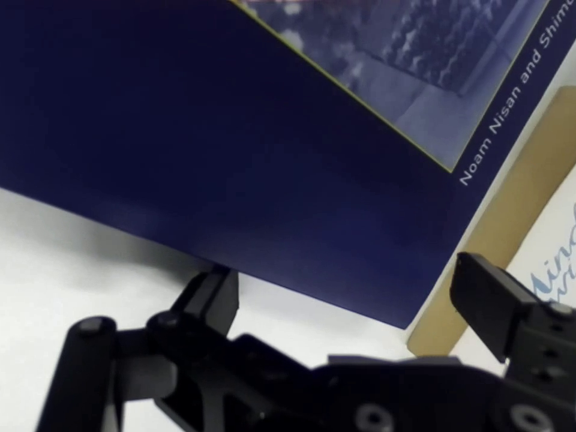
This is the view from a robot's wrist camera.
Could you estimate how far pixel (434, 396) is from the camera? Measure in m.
0.081 m
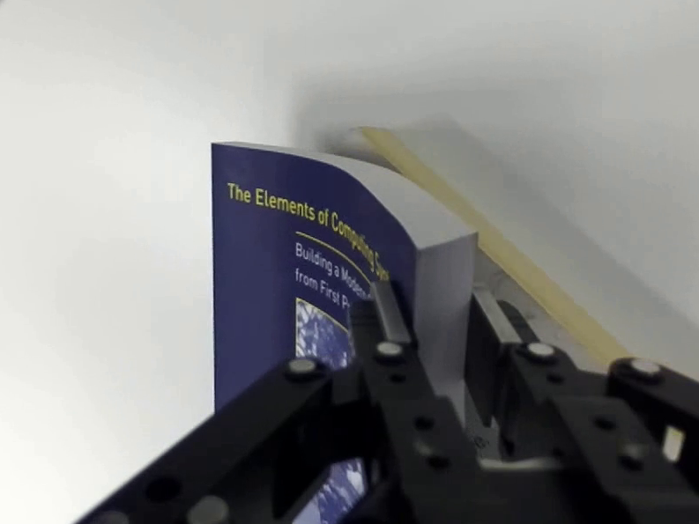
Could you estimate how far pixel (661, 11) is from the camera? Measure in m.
0.216 m
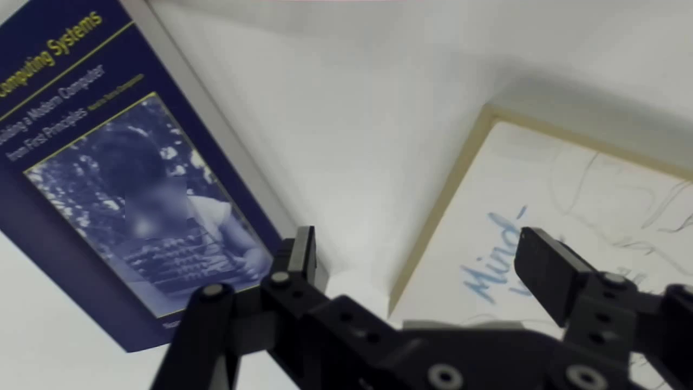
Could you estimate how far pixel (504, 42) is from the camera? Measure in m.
0.178 m
